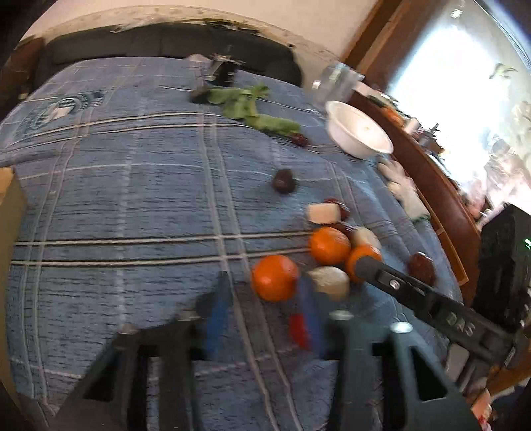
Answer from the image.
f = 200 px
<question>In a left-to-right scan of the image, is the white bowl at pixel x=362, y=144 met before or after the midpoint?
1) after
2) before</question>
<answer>1</answer>
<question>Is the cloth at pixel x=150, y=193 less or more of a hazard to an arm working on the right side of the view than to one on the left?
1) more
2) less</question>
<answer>2</answer>
